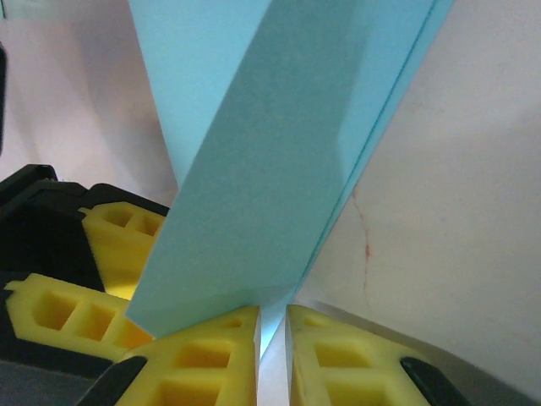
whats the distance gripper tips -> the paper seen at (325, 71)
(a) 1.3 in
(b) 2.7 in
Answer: (b) 2.7 in
